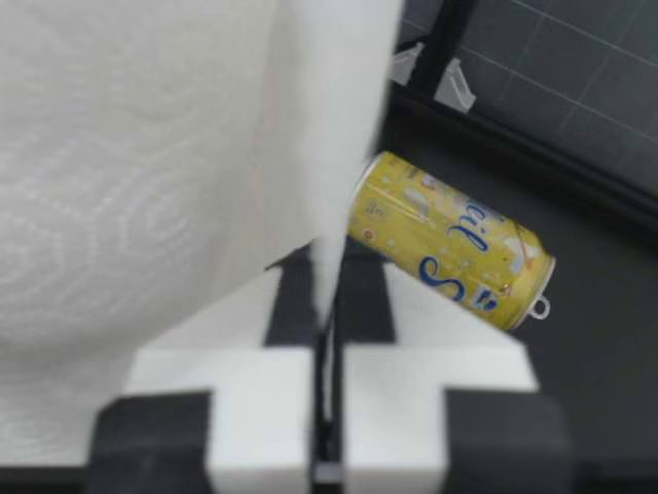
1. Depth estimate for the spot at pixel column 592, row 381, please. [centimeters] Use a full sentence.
The spot at pixel column 592, row 381 sits 39.3 centimeters from the camera.
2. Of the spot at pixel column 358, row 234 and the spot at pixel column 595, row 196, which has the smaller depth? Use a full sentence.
The spot at pixel column 358, row 234 and the spot at pixel column 595, row 196 differ in depth, and the closer of them is the spot at pixel column 358, row 234.
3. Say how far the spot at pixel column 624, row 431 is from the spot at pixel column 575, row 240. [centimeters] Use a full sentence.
A string stretched from the spot at pixel column 624, row 431 to the spot at pixel column 575, row 240 would measure 15.3 centimeters.
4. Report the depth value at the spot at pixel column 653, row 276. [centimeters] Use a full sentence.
The spot at pixel column 653, row 276 appears at a camera distance of 46.9 centimeters.
